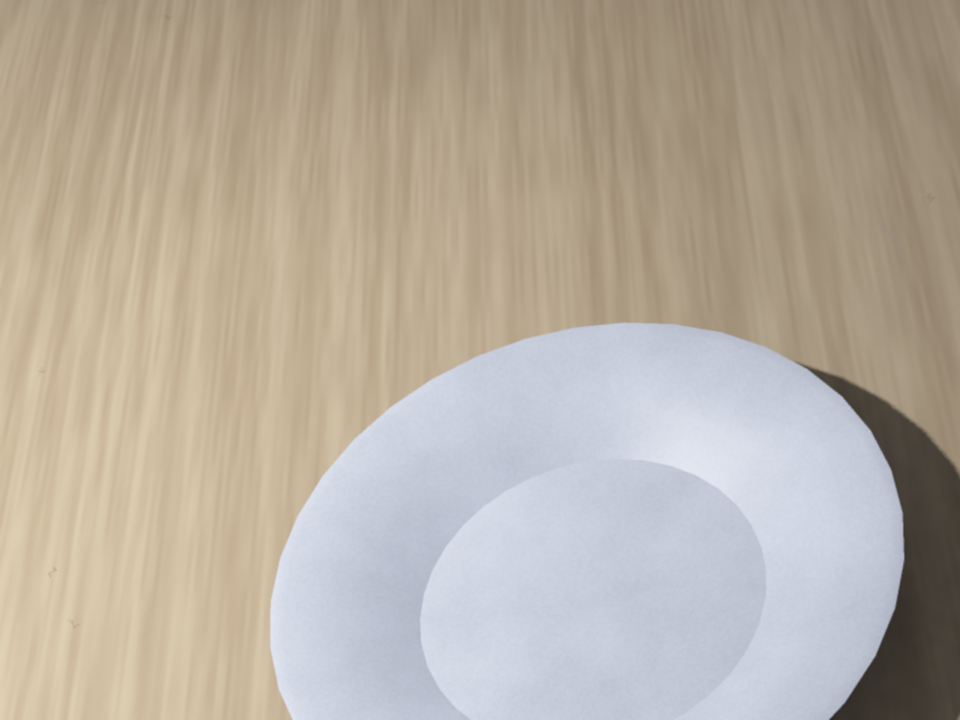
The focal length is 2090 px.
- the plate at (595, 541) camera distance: 49 centimetres
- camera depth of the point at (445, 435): 52 centimetres
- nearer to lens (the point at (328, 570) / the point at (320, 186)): The point at (328, 570)
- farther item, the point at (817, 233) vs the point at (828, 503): The point at (817, 233)
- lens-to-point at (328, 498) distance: 51 centimetres
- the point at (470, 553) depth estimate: 50 centimetres
